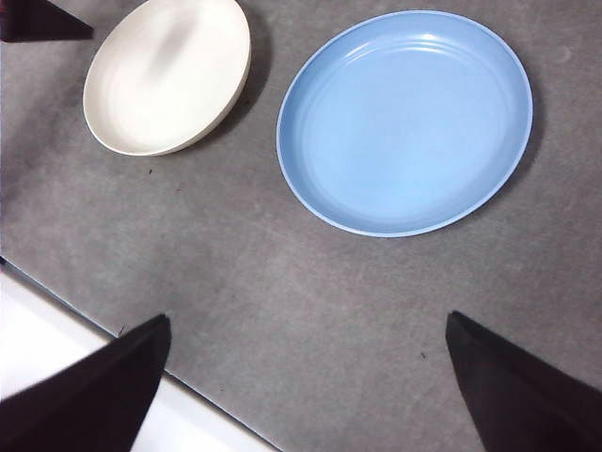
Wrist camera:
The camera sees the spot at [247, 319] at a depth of 35 cm.
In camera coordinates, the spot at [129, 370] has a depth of 10 cm.
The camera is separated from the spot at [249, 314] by 35 cm.
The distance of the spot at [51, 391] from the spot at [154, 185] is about 37 cm.
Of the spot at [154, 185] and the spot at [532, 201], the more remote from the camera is the spot at [154, 185].
